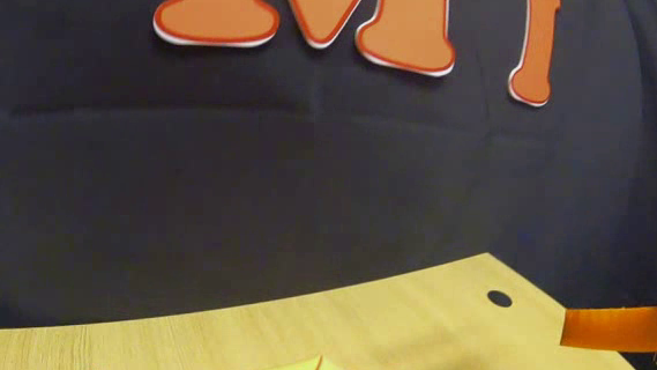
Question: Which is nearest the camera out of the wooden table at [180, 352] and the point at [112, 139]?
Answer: The point at [112, 139].

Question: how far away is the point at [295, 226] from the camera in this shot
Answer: 46.2 cm.

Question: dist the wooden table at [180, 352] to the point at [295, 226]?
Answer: 23.6 cm.

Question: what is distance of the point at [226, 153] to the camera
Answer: 36.7 cm.

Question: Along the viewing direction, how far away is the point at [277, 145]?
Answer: 39.3 cm.

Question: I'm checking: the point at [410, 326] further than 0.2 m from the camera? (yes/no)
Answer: Yes.

